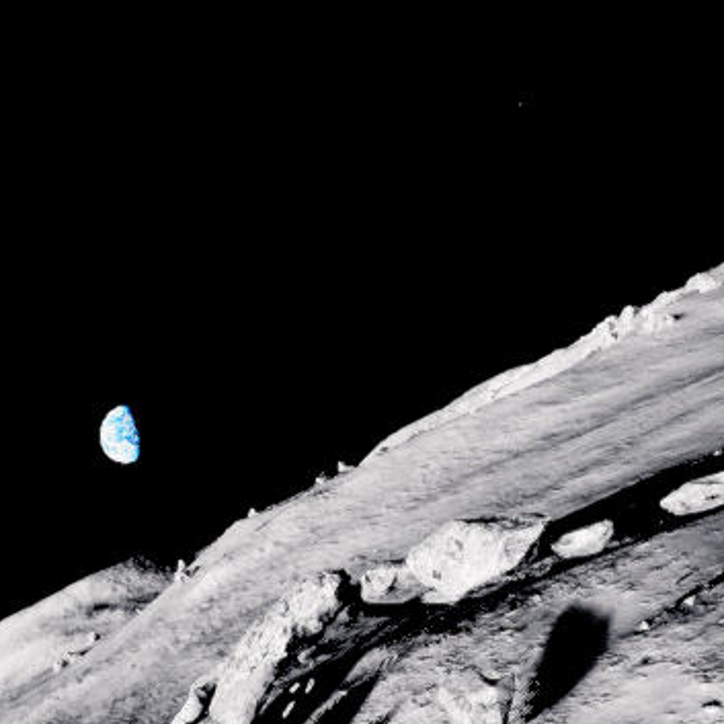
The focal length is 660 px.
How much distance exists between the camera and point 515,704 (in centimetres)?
426

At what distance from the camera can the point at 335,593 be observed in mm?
6526

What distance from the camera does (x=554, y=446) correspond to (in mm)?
53058

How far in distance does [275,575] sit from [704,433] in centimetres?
4359

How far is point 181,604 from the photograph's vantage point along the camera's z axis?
7657cm

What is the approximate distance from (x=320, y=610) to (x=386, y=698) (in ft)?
3.83

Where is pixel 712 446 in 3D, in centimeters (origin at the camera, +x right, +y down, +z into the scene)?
(1549, 393, 2848)

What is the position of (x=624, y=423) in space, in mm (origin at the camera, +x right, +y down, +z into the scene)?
(19245, 4892, 47580)

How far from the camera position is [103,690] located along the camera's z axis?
56166 millimetres

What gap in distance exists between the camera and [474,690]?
3.72m

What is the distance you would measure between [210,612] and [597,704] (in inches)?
2652

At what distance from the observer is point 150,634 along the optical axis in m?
71.3

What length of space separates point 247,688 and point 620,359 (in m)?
79.5

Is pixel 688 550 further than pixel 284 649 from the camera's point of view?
No

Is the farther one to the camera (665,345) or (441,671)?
(665,345)

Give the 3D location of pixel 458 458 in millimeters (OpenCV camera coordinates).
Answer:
(10226, 10736, 68464)

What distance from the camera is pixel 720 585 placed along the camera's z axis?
13.6 ft

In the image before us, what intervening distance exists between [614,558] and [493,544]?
1.09m

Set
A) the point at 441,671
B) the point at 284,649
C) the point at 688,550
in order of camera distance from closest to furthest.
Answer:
the point at 688,550 < the point at 441,671 < the point at 284,649

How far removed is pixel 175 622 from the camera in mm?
69866

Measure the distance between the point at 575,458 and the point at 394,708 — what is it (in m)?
41.9

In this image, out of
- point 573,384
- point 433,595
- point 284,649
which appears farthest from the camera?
point 573,384

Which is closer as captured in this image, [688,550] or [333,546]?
[688,550]
